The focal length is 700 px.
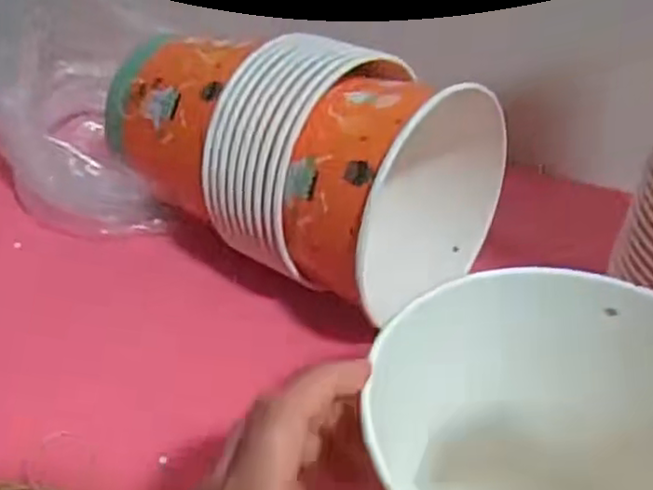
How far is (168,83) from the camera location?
486 millimetres

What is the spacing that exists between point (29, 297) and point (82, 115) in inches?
12.16

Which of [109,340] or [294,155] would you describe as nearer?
[294,155]

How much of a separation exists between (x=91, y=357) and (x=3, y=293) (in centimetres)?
13.7

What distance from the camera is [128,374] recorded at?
927 mm

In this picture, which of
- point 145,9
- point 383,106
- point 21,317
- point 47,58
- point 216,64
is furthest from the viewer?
point 21,317

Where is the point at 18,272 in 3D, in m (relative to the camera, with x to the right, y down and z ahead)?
(-0.381, 0.034, 0.851)

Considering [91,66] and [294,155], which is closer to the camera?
[294,155]

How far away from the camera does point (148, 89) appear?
50.1cm

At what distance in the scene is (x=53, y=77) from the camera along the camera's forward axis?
652mm

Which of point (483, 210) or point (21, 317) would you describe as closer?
point (483, 210)

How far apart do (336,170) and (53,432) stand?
0.647 metres

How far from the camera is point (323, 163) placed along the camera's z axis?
0.406m

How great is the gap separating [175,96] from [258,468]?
318 mm

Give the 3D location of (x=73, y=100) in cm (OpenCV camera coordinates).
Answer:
(-24.3, -13.9, 66.2)

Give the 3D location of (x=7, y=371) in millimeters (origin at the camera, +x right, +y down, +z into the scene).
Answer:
(-388, 154, 839)

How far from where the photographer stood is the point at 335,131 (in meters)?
0.411

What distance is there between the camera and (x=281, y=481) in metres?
0.224

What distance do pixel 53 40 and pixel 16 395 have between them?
0.438m

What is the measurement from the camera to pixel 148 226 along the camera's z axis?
0.557 m

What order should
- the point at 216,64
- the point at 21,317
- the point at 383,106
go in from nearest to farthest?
1. the point at 383,106
2. the point at 216,64
3. the point at 21,317

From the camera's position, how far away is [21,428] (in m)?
0.841

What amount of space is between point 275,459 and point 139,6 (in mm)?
617
